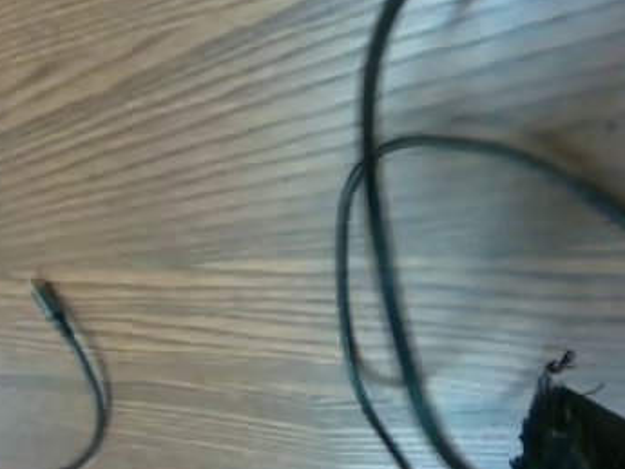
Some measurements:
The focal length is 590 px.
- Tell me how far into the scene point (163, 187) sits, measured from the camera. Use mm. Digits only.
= 300
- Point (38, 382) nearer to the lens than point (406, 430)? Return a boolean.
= false
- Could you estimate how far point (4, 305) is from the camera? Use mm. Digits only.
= 366
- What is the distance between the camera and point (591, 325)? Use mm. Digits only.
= 253
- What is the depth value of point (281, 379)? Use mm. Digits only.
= 311
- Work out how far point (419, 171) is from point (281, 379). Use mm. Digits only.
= 131
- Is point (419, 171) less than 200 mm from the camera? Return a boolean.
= false
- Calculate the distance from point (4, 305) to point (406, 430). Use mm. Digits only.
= 259
